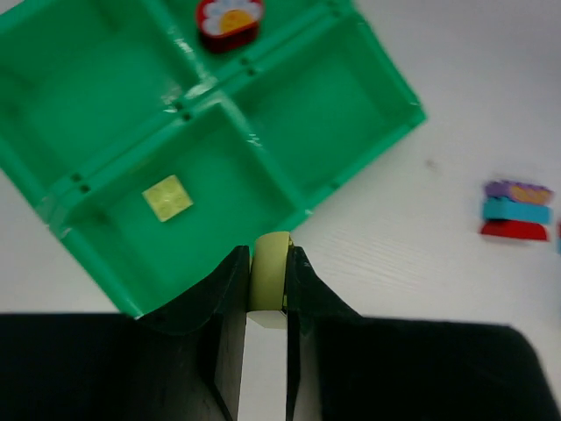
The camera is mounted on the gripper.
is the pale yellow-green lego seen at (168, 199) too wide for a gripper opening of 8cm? No
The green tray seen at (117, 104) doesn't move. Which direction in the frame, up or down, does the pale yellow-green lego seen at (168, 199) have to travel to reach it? Up
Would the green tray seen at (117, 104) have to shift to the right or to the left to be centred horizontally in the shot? Right
